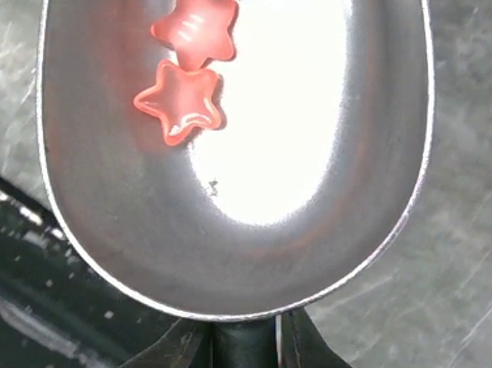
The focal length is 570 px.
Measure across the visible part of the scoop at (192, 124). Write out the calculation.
Real size ≈ 8.2 cm
Edge pixels: (39, 124), (431, 124)
Size in pixels = 431 − 39 = 392 px
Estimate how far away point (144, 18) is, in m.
0.14
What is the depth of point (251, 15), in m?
0.14
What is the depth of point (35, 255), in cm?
34.5
